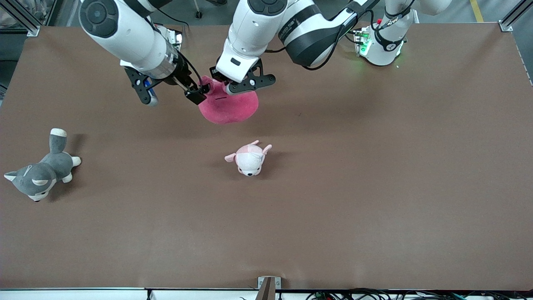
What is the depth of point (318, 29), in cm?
52.4
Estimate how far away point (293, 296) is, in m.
0.953
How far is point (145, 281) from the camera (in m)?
0.973
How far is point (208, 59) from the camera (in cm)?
130.6
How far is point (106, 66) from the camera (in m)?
1.299
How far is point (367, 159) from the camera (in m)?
1.115
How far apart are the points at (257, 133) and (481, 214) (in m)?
0.909
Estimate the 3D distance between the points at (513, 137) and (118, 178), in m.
1.634
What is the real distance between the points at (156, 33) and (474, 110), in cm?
129.7
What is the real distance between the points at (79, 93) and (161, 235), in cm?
78.3
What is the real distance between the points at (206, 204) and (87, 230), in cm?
45.6
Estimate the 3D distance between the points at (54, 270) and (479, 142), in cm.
171.5
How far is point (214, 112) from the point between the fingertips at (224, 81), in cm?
11.7
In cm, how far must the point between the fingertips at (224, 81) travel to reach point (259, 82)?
19.7
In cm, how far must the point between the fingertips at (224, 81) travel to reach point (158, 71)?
25.3
